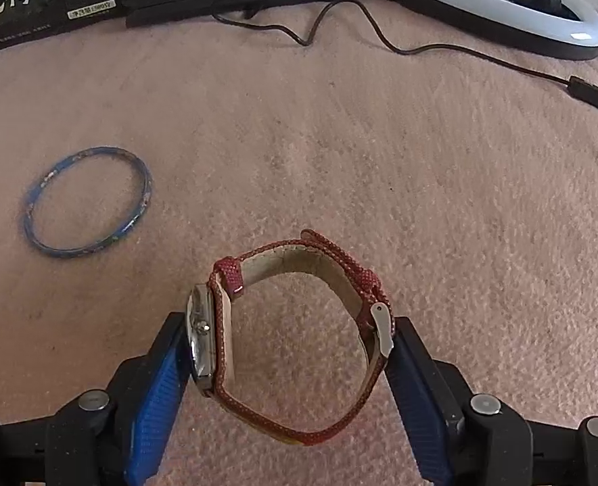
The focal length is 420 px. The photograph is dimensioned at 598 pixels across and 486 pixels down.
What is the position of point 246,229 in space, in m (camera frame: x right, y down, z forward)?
(-0.022, -0.006, 0.175)

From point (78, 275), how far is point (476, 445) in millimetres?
159

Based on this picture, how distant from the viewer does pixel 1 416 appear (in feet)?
0.397

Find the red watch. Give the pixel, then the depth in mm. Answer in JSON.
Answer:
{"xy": [294, 336], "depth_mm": 148}

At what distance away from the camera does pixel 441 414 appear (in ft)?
0.255

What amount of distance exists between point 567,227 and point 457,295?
0.254 feet

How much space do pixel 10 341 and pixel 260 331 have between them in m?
0.107

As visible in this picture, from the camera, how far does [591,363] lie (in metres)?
0.136

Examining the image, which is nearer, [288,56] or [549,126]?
[549,126]

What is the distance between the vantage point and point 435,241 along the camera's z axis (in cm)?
17.2

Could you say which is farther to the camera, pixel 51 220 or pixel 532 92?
pixel 532 92

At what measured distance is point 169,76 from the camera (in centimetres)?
24.5

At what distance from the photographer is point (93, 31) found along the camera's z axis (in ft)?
0.965

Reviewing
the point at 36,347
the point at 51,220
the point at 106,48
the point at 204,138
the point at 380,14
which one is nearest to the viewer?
the point at 36,347

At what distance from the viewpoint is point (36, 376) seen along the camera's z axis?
0.436 ft

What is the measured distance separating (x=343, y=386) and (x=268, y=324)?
0.117 ft

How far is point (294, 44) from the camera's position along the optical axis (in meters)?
0.267

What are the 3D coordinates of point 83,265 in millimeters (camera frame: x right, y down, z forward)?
(-93, 11, 163)
